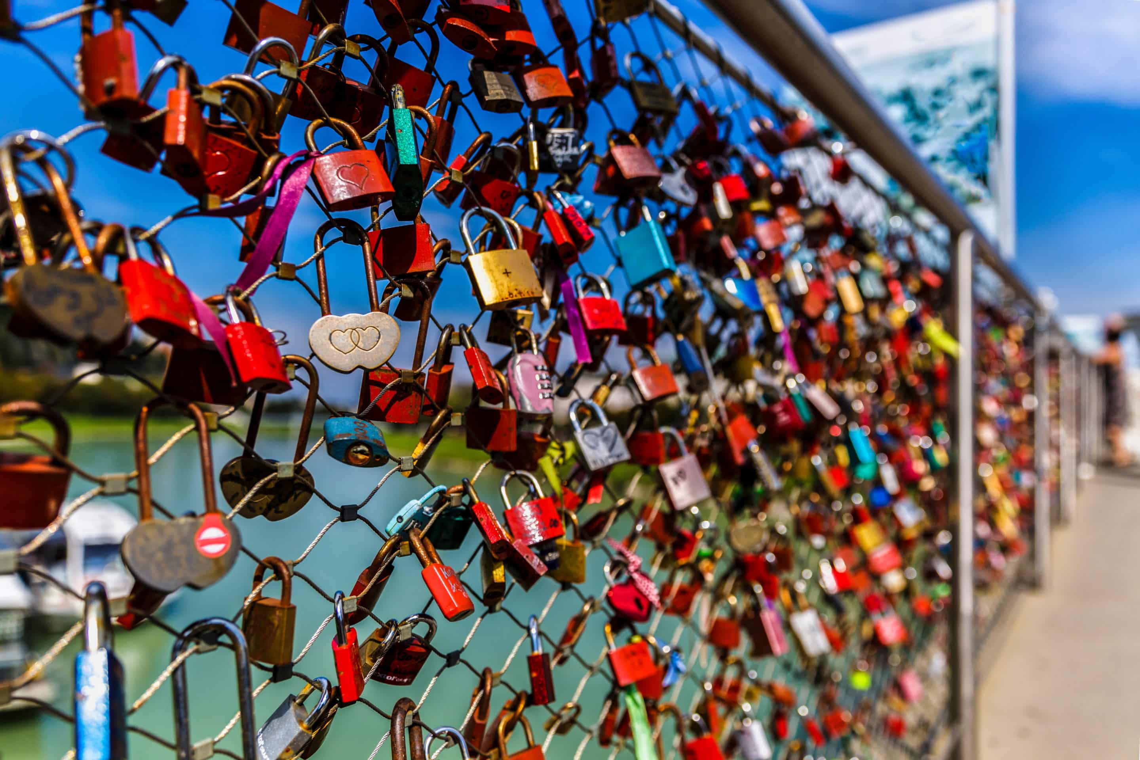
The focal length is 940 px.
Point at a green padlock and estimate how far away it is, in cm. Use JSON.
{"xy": [406, 155], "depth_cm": 50.3}
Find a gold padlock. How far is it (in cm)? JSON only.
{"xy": [499, 268], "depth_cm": 54.8}
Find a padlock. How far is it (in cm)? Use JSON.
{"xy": [259, 467], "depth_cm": 48.2}
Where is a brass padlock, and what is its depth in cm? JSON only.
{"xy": [270, 618], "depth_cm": 47.1}
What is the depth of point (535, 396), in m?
0.579
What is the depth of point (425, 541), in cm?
54.9
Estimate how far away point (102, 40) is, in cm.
40.3
